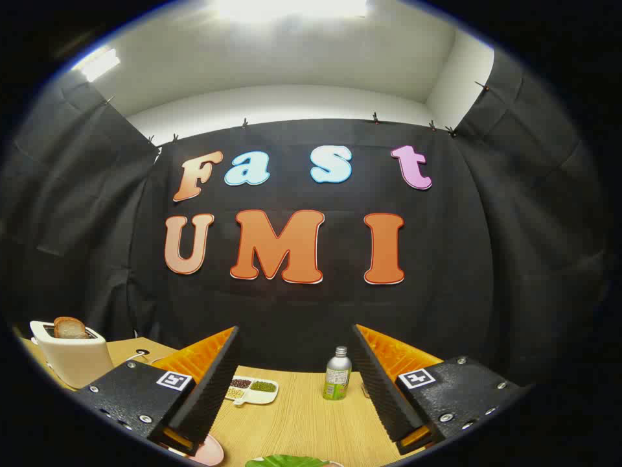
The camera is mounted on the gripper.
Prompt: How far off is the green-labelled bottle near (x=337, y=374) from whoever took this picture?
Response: 37 cm

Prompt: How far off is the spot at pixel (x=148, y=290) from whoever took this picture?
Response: 81 cm

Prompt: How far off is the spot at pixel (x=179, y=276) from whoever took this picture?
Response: 83 cm

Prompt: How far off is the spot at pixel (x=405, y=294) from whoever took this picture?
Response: 72 cm

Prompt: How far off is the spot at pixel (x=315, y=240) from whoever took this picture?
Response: 81 cm

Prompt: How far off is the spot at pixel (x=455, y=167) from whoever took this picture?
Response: 94 cm

